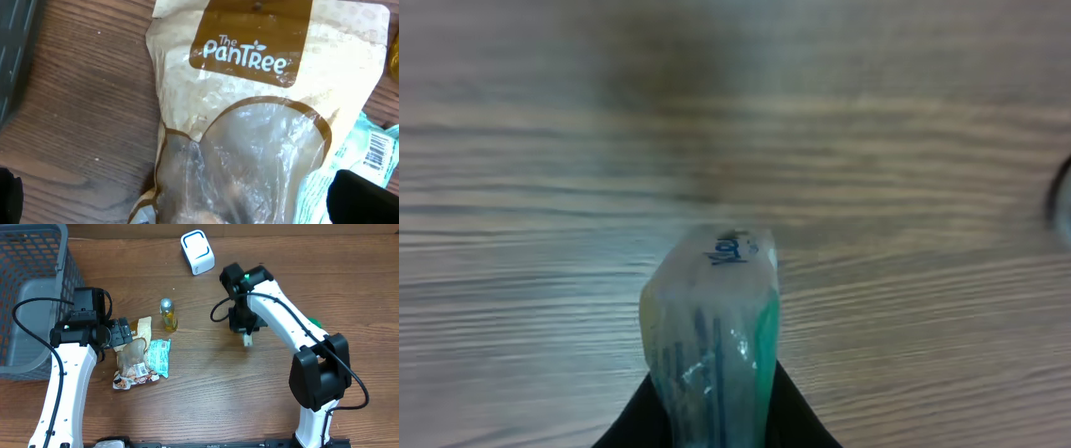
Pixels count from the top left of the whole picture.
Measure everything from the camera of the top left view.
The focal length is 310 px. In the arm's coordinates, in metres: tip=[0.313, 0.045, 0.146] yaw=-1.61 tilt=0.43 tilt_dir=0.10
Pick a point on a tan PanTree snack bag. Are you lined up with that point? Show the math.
Tan PanTree snack bag: at (258, 117)
Where the gripper would land: (173, 124)
Gap right in the image: about 0.054 m
Gap up in the image: about 0.007 m
Image right, in the arm's axes = (cos(yaw), sin(yaw)) = (cos(-1.61), sin(-1.61)) = (-0.039, -0.999)
Image up, in the arm's axes = (-sin(yaw), cos(yaw)) = (0.999, -0.039)
Move = gap right * image right + gap up * image up = 0.054 * (-0.039, -0.999) + 0.007 * (0.999, -0.039) = (0.005, -0.054) m
New position = tip + move = (0.313, 0.045) + (0.005, -0.054) = (0.318, -0.009) m
Length of the move = sqrt(0.005^2 + (-0.054)^2) = 0.054 m
Lined up (within 0.02 m)? 0.054 >= 0.02, so no
